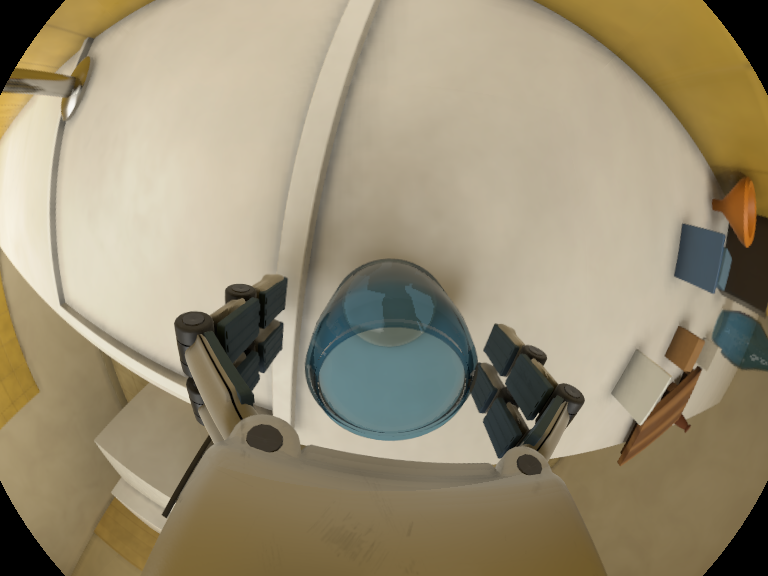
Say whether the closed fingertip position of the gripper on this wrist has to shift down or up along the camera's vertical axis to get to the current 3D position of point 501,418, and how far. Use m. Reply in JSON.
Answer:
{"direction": "down", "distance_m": 0.036}

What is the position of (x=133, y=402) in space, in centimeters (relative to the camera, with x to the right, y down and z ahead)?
(-184.8, 84.5, 113.0)

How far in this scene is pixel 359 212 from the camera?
17.5 centimetres

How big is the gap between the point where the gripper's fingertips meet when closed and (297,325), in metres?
0.081

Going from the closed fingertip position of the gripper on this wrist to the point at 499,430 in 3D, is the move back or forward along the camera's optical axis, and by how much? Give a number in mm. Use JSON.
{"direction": "back", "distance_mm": 40}

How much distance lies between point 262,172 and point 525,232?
205mm

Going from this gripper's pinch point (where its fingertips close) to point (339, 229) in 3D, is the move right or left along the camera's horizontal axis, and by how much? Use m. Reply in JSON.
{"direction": "left", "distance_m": 0.033}

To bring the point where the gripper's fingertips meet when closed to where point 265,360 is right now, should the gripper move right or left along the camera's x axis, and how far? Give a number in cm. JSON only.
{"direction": "left", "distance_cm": 6.2}

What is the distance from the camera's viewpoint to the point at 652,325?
0.207 metres

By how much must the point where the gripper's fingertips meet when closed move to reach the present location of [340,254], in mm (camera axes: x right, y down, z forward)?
(-33, -53, 39)

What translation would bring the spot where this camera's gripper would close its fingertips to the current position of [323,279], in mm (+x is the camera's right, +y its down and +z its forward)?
(-46, -35, 45)

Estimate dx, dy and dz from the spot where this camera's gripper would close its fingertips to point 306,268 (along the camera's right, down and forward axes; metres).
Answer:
(-0.057, -0.043, 0.036)

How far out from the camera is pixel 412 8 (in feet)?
0.388

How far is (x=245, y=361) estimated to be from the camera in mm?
102

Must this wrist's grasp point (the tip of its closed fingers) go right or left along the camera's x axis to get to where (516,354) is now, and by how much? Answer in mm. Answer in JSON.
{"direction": "right", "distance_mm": 67}

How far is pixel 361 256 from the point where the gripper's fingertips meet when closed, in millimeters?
67

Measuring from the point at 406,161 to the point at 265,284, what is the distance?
122 millimetres

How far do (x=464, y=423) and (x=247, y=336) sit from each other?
0.237 m

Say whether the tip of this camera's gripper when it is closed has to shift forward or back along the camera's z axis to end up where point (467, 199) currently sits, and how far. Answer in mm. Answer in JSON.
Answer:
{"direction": "forward", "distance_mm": 25}

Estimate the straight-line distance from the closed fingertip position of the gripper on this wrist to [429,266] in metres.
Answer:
0.069
